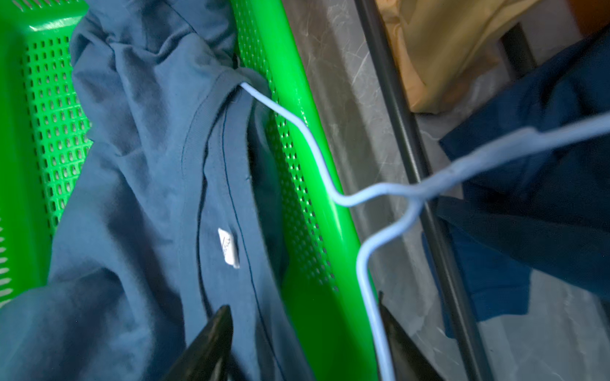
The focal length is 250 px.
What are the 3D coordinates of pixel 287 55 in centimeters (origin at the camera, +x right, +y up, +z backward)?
(-1.1, 7.7, -14.6)

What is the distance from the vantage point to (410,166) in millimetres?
227

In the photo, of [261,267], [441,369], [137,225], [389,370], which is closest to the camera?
[389,370]

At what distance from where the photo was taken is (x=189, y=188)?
0.16m

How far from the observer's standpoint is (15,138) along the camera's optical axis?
20.0 cm

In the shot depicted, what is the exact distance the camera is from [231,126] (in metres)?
0.15

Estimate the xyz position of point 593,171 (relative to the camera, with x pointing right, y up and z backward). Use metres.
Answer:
(0.187, 0.012, -0.161)

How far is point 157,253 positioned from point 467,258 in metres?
0.27

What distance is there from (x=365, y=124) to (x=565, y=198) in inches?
6.30

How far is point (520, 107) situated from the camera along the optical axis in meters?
0.23

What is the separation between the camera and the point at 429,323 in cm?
24.0

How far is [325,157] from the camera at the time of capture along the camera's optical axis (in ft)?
0.46

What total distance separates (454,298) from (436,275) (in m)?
0.03

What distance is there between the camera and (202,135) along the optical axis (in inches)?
6.20

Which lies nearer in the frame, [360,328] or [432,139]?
[360,328]

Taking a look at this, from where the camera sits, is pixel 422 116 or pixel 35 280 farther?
pixel 422 116

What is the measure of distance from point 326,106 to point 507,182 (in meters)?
0.19

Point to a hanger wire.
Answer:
(364, 269)
